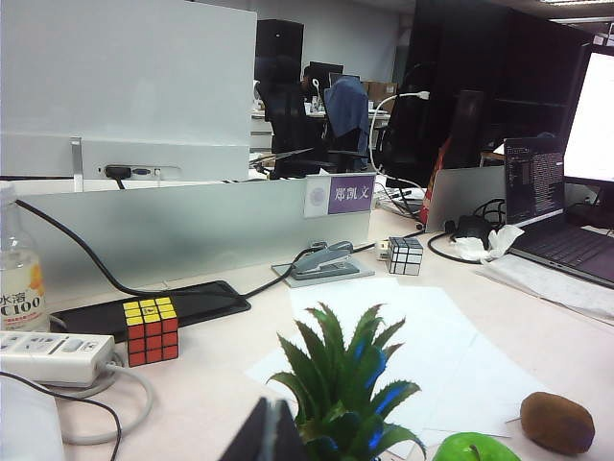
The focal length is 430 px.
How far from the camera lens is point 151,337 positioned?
1.715 feet

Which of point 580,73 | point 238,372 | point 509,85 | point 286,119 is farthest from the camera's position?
point 286,119

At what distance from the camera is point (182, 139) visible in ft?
2.735

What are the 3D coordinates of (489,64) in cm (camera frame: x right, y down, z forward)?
(49.0, -46.9, 123.1)

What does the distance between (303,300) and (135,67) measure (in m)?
0.498

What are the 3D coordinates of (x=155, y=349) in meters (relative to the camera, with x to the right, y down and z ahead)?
(-0.193, 0.142, 0.530)

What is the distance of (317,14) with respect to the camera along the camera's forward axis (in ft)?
19.494

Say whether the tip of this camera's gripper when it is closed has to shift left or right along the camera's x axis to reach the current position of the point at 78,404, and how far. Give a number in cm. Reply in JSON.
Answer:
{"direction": "left", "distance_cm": 24.0}

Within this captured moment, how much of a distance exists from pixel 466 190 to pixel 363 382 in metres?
1.010

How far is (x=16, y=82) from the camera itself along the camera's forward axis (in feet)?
2.324

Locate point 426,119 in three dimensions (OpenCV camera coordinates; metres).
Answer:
(0.308, -0.310, 1.209)

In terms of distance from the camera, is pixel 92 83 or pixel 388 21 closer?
pixel 92 83

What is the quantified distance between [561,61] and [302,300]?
125.6cm

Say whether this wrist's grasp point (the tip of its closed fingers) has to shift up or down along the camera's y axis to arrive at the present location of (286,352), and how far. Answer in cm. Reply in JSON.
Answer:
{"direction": "down", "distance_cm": 3.2}

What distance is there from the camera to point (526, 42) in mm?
1282

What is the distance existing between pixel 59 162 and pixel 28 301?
13.03 inches

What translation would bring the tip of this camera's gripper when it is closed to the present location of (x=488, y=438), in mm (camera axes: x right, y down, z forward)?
(160, 142, 286)

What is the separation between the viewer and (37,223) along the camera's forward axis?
60.5cm

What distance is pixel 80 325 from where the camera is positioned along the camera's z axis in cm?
59.8

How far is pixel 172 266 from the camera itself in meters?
0.749

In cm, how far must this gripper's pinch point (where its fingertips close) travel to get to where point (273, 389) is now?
44.1

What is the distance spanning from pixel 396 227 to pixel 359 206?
24.3 centimetres

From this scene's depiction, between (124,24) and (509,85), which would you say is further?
(509,85)

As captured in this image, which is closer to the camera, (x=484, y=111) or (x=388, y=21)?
(x=484, y=111)

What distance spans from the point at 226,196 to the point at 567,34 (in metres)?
1.262

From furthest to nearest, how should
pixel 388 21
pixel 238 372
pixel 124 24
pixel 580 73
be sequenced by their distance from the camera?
pixel 388 21 → pixel 580 73 → pixel 124 24 → pixel 238 372

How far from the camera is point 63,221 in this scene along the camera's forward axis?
2.050ft
